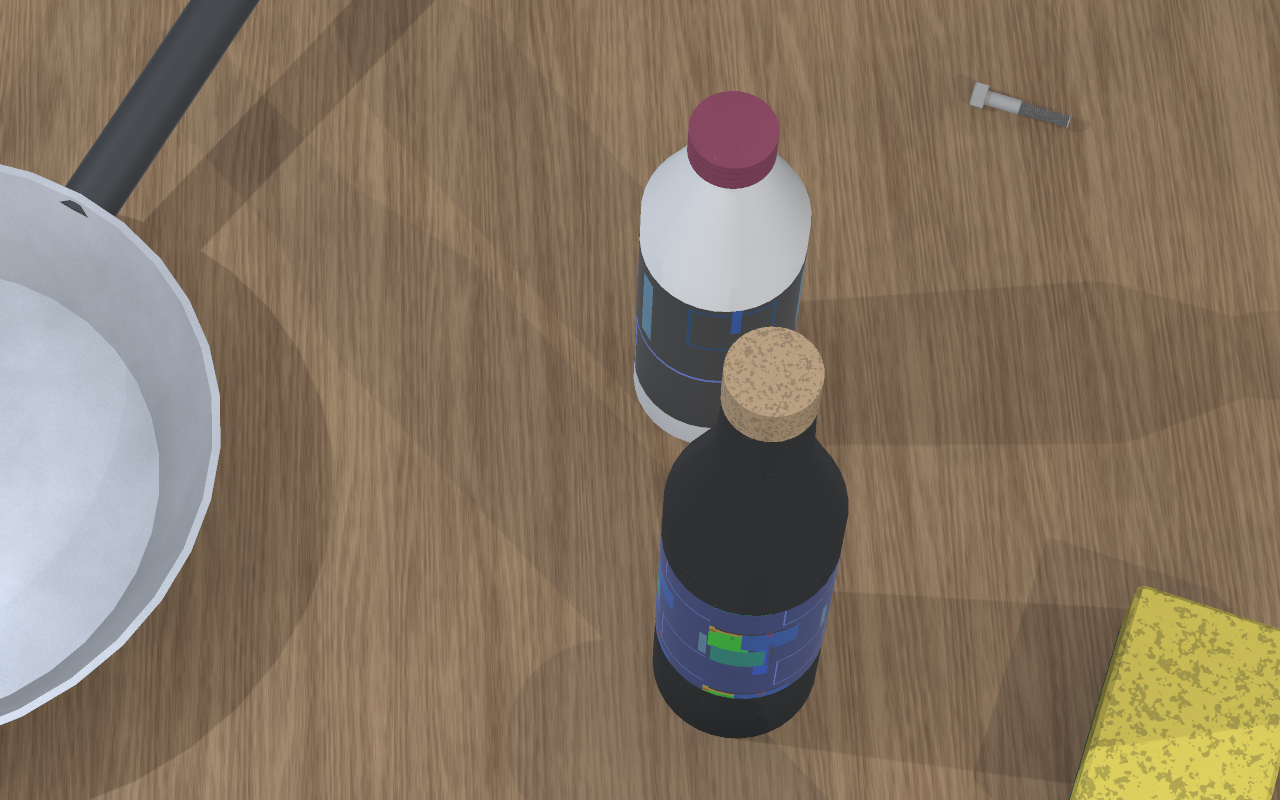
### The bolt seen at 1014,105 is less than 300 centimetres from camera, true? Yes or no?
Yes

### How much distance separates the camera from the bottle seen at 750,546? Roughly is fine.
About 94 centimetres

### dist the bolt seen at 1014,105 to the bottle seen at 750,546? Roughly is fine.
About 32 centimetres

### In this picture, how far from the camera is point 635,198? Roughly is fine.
About 117 centimetres

